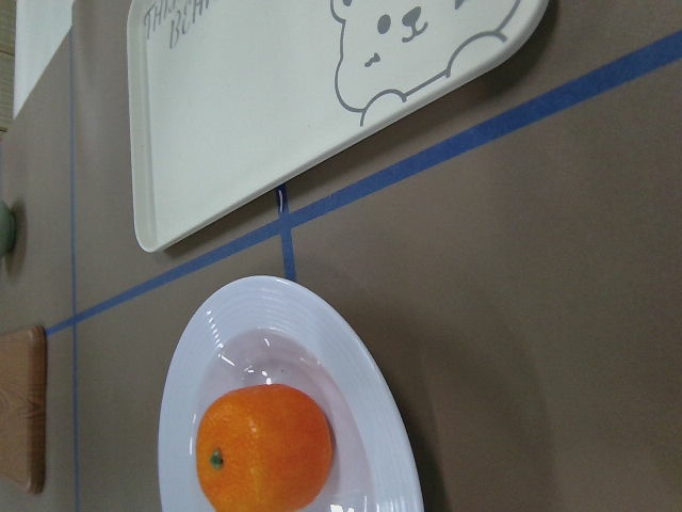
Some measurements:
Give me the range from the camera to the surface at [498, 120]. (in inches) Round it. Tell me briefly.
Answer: Somewhere near 9in.
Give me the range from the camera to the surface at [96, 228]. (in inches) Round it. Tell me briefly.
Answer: Somewhere near 22in.
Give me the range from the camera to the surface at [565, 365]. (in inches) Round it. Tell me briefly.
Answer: Somewhere near 7in.
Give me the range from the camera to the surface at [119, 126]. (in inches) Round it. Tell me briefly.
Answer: Somewhere near 20in.
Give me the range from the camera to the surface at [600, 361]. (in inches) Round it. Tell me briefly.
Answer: Somewhere near 7in.
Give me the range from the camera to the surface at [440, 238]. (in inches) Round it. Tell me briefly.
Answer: Somewhere near 9in.
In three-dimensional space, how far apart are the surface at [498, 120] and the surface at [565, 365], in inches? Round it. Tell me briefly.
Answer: Around 4in.
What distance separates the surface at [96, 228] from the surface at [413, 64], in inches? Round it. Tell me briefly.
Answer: Close to 17in.
